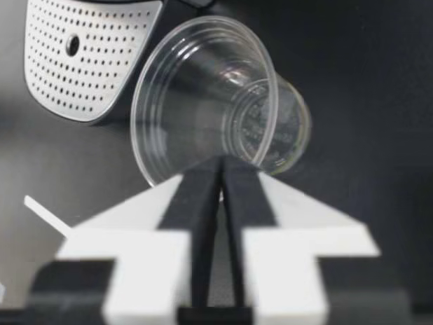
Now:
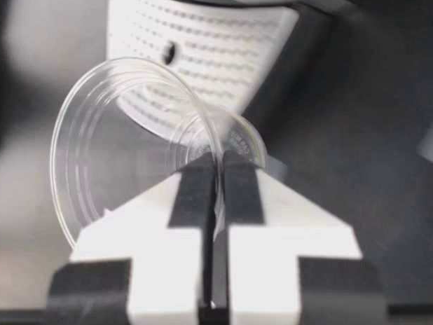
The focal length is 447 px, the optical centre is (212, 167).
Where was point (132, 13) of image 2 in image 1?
[43, 13]
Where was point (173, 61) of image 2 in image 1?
[76, 51]
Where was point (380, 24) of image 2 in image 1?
[230, 13]
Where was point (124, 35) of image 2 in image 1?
[37, 32]
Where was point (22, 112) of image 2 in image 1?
out of view
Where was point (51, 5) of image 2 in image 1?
out of view
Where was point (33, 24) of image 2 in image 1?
out of view
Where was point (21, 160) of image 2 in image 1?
out of view
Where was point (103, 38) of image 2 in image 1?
[24, 39]
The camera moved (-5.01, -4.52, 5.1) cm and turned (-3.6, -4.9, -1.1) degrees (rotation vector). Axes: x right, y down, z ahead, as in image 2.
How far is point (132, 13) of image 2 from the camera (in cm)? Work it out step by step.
Same point in image 1: (43, 13)
Lens distortion: small
Corrected for the turn = (43, 13) rotated by (3.6, 4.9, 1.1) degrees = (85, -17)
Shift in x = 85 − 132 = -47 px
Pixels from centre = 85 − 212 = -127 px
Depth = (focal length × move right − pixels from centre × move ahead) ÷ shift = (447 × (-5.01) − (-127) × 5.1) ÷ (-47) = (-2239.47 − (-647.7)) ÷ (-47) = -1591.77 ÷ (-47) = 33.9 cm
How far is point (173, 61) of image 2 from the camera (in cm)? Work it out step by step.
Same point in image 1: (76, 51)
Lens distortion: small
Corrected for the turn = (76, 51) rotated by (3.6, 4.9, 1.1) degrees = (117, 21)
Shift in x = 117 − 173 = -56 px
Pixels from centre = 117 − 212 = -95 px
Depth = (focal length × move right − pixels from centre × move ahead) ÷ shift = (447 × (-5.01) − (-95) × 5.1) ÷ (-56) = (-2239.47 − (-484.5)) ÷ (-56) = -1754.97 ÷ (-56) = 31.3 cm
